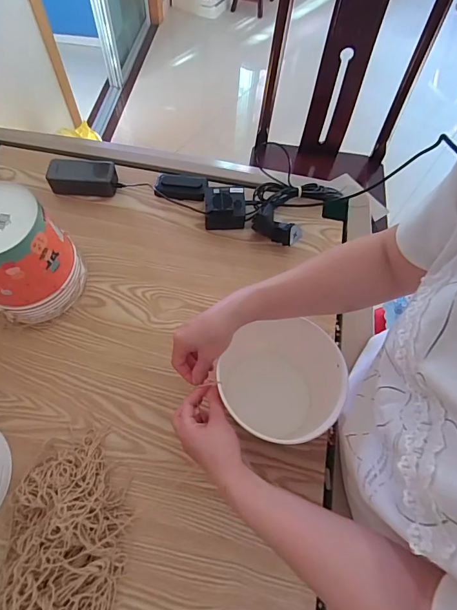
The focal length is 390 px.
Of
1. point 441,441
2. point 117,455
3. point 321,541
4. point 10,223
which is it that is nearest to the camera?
point 441,441

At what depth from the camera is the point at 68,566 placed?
492 mm

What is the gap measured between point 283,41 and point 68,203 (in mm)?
795

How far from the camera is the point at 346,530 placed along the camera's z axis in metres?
0.401

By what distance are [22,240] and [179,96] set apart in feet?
6.050

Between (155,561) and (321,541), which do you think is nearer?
(321,541)

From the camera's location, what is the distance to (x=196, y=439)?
1.560 feet

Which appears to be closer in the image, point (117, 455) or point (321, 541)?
point (321, 541)

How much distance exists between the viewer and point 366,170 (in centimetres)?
134.4

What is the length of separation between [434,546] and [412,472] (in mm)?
45

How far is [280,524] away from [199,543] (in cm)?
19.9

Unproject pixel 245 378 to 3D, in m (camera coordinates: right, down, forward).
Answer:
(0.022, 0.111, 0.651)

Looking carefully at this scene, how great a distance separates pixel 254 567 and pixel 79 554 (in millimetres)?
224

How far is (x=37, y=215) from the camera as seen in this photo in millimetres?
530

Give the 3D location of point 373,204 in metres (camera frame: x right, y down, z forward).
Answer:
(0.433, -0.319, 1.216)

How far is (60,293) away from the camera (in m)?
0.627

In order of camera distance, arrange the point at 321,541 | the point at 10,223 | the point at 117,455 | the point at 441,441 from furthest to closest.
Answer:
the point at 117,455, the point at 10,223, the point at 321,541, the point at 441,441

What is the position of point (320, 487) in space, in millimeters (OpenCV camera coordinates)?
(125, 251, 598)

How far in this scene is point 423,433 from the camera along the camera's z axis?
1.087ft

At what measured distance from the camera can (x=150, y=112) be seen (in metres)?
1.968

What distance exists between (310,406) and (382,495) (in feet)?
0.905

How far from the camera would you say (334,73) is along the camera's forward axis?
1.120m
